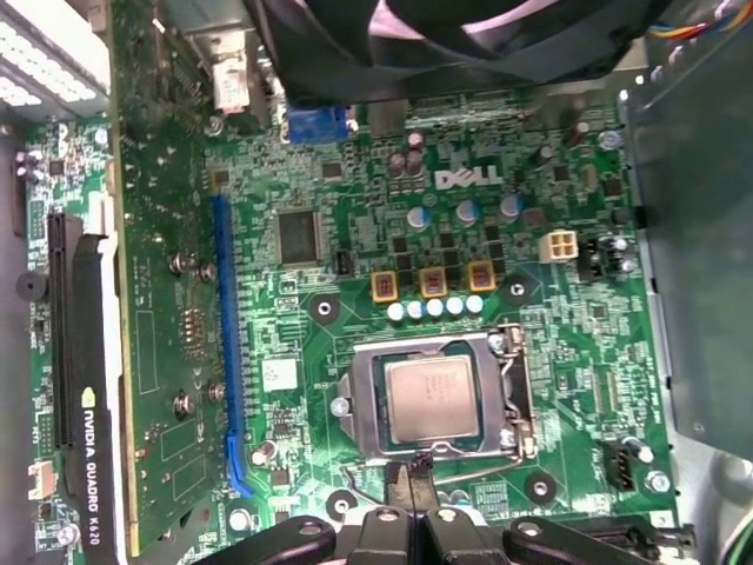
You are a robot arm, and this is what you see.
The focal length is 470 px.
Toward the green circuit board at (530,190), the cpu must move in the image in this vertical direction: up.
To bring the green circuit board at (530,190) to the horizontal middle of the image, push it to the left.
